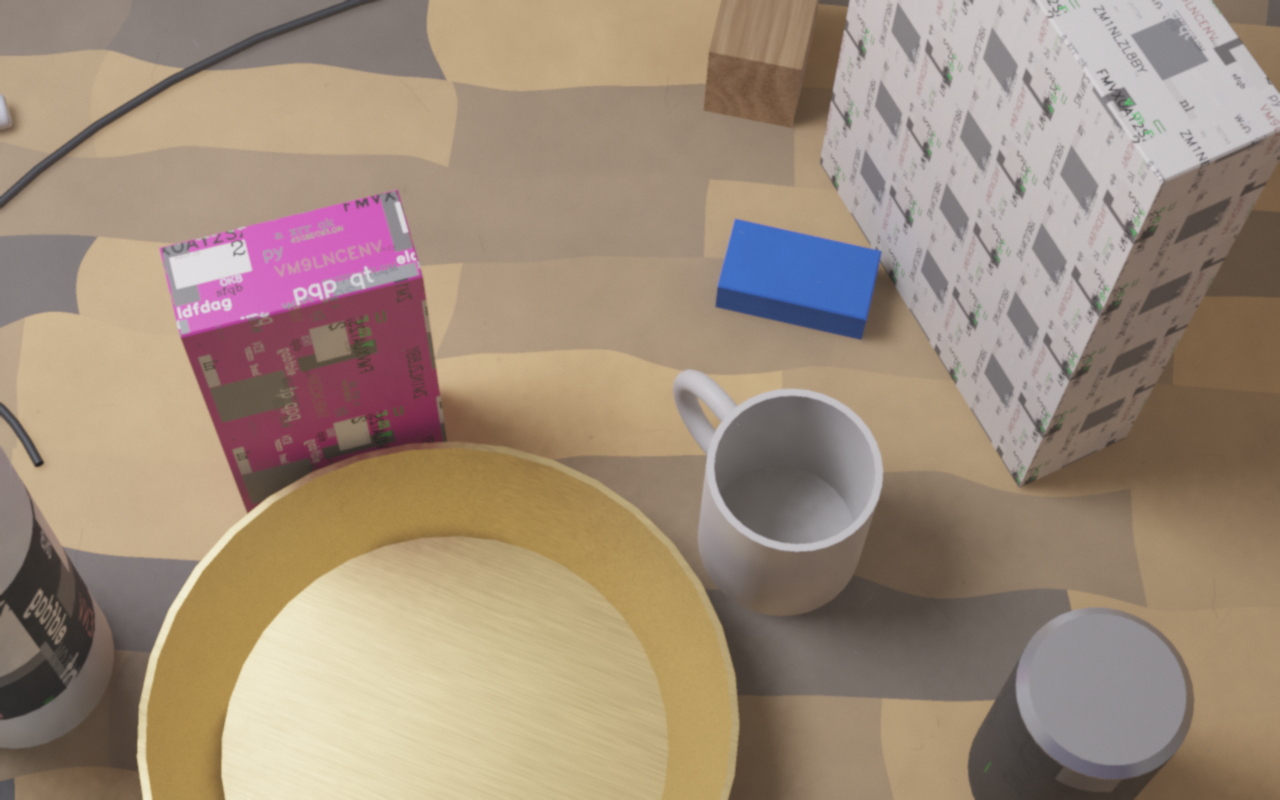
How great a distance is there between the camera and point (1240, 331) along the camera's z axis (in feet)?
3.29

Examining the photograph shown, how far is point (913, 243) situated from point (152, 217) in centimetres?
35.3

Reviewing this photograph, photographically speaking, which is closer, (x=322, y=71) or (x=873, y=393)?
(x=873, y=393)

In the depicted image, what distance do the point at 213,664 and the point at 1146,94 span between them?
17.40 inches

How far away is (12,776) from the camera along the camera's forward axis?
903 mm

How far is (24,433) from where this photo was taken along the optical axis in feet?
3.16

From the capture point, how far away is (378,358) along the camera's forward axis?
855 millimetres

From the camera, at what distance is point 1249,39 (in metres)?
1.07

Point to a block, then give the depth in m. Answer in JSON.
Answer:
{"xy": [798, 279], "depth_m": 0.984}

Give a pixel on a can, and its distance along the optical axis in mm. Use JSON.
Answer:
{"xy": [1084, 712], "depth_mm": 797}

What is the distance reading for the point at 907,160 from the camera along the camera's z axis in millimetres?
929

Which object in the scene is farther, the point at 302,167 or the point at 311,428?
the point at 302,167

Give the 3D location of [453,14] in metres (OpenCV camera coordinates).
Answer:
(-0.091, -0.189, 1.067)

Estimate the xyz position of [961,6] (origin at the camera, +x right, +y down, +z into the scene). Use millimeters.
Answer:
(120, -147, 815)

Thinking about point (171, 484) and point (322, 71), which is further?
point (322, 71)

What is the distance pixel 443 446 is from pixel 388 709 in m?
0.11

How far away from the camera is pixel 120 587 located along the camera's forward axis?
93.8 centimetres

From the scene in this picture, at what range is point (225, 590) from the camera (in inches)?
35.68

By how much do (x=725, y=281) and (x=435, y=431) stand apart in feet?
0.50
